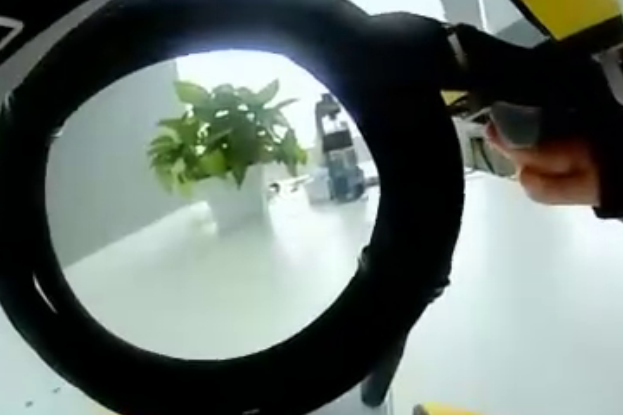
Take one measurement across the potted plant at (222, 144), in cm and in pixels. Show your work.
Physical size ≈ 33.7 cm
Opposite edges: (184, 194), (272, 82)
Apparent size = √((272 − 184)² + (194 − 82)²) = 142 px
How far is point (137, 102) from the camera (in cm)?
223.3
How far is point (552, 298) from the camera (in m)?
0.221
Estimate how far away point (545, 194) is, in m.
0.139
